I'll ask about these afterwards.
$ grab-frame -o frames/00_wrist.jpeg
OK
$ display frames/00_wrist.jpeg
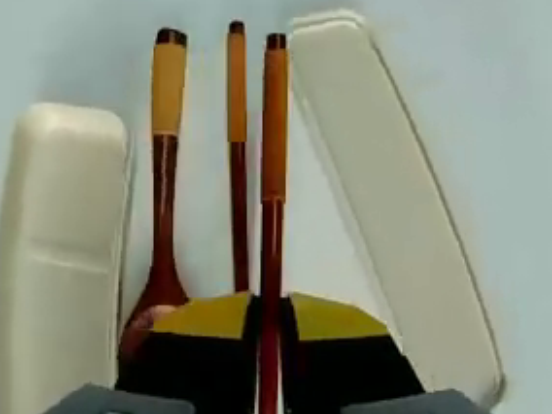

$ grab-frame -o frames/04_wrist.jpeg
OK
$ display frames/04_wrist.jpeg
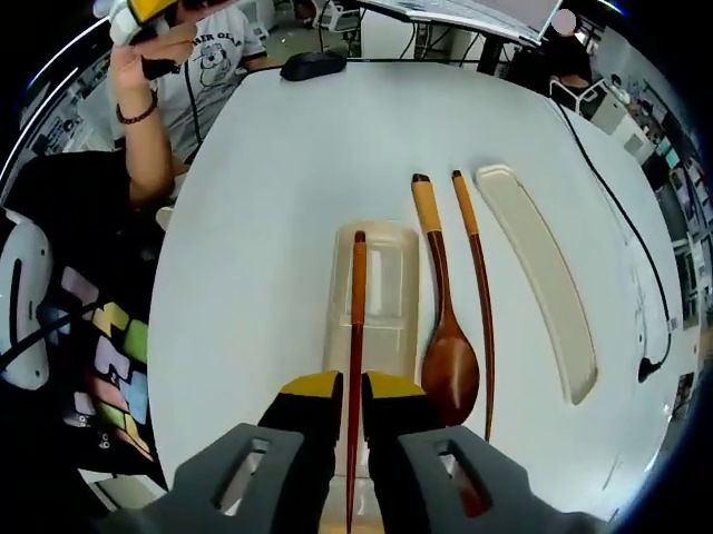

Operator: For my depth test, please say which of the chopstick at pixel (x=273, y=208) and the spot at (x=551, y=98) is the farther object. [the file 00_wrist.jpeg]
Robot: the spot at (x=551, y=98)
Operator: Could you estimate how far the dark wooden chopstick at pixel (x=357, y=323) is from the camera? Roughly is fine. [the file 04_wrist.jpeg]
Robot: around 14 cm
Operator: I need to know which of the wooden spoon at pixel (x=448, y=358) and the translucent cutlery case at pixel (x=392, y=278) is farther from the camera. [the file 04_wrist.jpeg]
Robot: the translucent cutlery case
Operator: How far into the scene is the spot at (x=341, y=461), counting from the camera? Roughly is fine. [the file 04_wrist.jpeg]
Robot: around 12 cm
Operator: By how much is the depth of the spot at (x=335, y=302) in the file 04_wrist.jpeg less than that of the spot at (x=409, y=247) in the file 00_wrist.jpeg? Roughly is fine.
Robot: 4 cm
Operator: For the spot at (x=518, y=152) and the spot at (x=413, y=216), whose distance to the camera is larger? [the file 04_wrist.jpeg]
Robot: the spot at (x=518, y=152)
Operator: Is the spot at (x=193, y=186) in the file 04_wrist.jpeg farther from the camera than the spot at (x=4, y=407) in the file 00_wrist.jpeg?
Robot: yes
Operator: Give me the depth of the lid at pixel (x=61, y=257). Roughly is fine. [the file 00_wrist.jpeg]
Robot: around 16 cm
